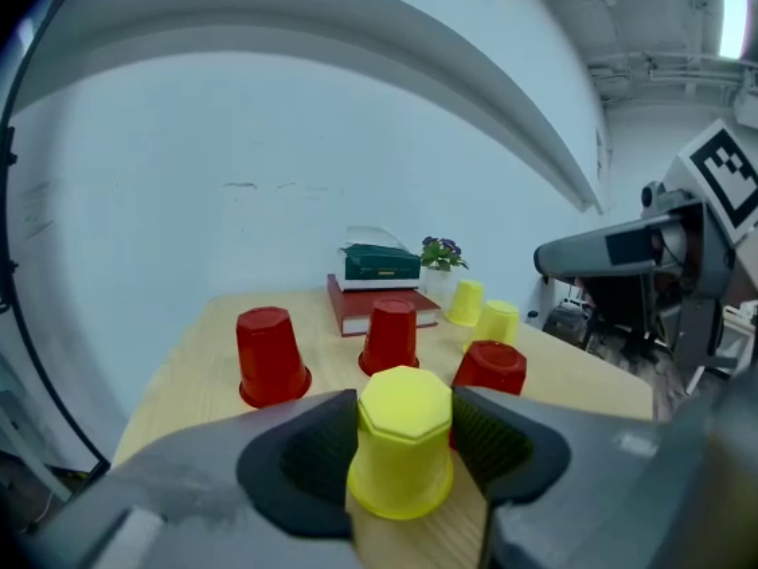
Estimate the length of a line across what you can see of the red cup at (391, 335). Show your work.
True size ≈ 5.3 cm
Opposite edges: (366, 337), (415, 335)
Size in the image = √((415 - 366)² + (337 - 335)²) = 49 px
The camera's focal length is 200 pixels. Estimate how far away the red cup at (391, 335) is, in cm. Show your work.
Depth = focal length × true size / size in the image = 200 × 5.3 / 49 = 21.6 cm
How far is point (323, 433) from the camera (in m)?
0.062
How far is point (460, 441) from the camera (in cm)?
8.0
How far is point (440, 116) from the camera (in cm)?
53.6
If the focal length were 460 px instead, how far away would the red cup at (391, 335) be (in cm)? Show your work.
Depth = focal length × true size / size in the image = 460 × 5.3 / 49 = 49.8 cm
